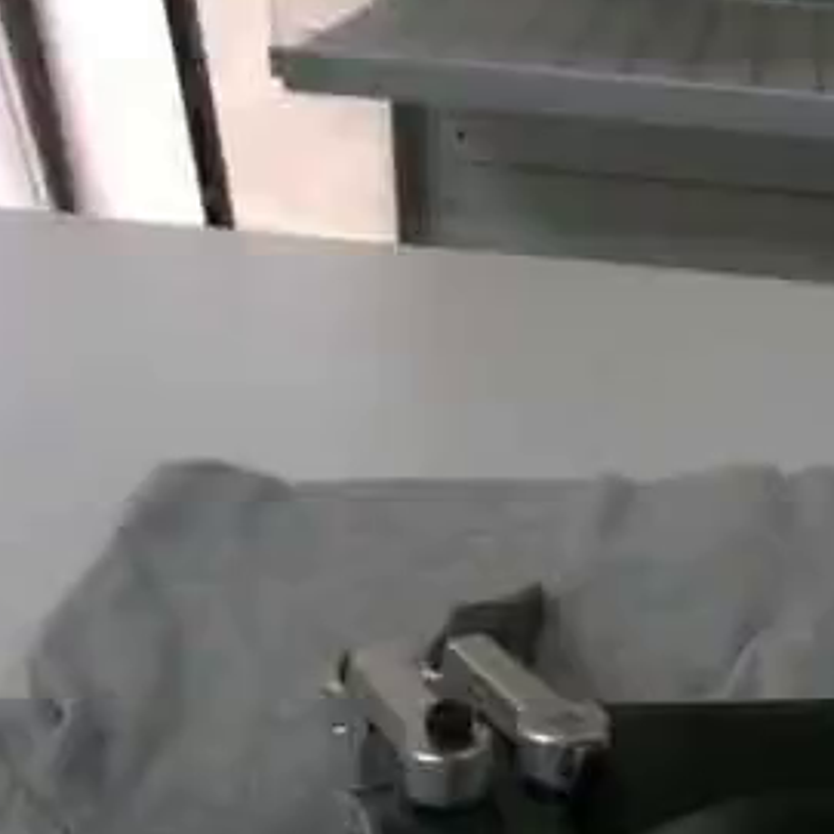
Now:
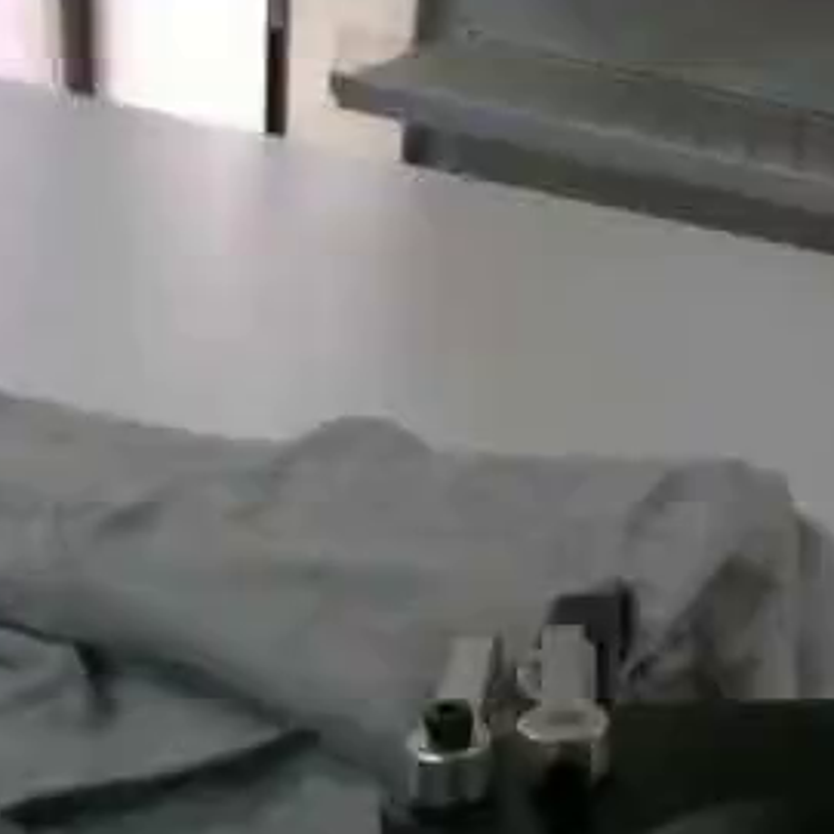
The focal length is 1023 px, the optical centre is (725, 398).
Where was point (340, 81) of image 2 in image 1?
[285, 59]
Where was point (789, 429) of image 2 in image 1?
out of view
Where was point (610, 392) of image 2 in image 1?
out of view
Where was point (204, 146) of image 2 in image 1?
out of view
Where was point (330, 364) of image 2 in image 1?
out of view
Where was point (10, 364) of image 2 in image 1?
out of view
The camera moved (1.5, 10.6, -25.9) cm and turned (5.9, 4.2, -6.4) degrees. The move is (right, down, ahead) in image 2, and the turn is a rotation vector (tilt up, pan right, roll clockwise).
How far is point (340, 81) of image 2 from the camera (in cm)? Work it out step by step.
Same point in image 1: (285, 59)
Lens distortion: small
Corrected for the turn = (285, 59) rotated by (-5.9, -4.2, 6.4) degrees = (244, 113)
Parallax in x = 244 - 340 = -96 px
Pixels from centre = 244 - 725 = -481 px
Depth = (focal length * move right - pixels from centre * move ahead) / parallax = (1023 * 1.5 - (-481) * (-25.9)) / (-96) = (1534.5 - 12457.9) / (-96) = -10923.4 / (-96) = 113.8 cm
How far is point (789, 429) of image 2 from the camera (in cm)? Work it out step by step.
Same point in image 1: out of view, so can't triangulate
Depth ≈ 40.6 cm
